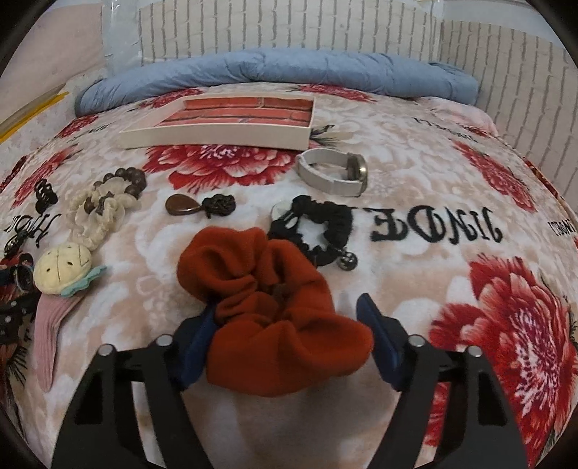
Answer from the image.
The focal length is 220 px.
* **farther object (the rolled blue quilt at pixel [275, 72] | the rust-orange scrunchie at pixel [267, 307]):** the rolled blue quilt
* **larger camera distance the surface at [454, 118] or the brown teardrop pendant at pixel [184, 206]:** the surface at [454, 118]
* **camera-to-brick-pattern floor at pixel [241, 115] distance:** 39 cm
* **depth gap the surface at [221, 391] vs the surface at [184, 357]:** 2 cm
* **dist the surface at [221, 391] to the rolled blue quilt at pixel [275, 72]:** 91 cm
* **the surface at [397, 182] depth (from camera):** 24 cm
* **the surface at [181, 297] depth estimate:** 13 cm
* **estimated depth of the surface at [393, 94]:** 71 cm
